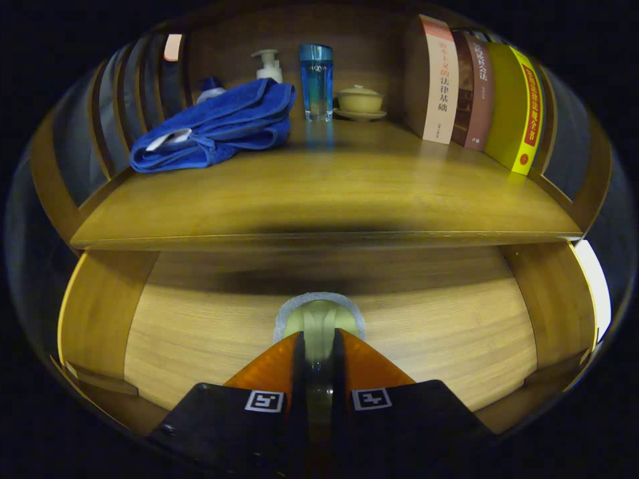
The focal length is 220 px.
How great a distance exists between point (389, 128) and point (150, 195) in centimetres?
33.3

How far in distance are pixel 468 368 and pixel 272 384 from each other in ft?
0.619

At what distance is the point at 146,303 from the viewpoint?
0.199 metres

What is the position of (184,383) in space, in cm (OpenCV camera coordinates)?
(-13.2, 16.0, 13.4)

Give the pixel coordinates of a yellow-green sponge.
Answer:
(318, 318)

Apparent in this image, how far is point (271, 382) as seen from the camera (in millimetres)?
77

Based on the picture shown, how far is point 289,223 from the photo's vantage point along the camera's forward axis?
4.33 inches

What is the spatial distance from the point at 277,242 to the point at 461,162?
0.703 feet

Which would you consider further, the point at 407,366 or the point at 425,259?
the point at 425,259

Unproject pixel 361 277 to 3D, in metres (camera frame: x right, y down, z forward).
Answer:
(0.042, 0.043, 0.213)

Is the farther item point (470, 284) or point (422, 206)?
point (470, 284)

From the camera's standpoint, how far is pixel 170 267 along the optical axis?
0.776ft

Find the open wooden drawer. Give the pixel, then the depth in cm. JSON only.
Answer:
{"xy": [204, 332], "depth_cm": 17.7}

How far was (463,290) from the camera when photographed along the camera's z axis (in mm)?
195

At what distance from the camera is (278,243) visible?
0.352 ft

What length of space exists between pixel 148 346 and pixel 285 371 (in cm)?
20.2

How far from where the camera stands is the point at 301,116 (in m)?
0.347

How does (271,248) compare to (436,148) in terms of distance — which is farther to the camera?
(436,148)

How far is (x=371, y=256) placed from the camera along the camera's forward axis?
0.762ft
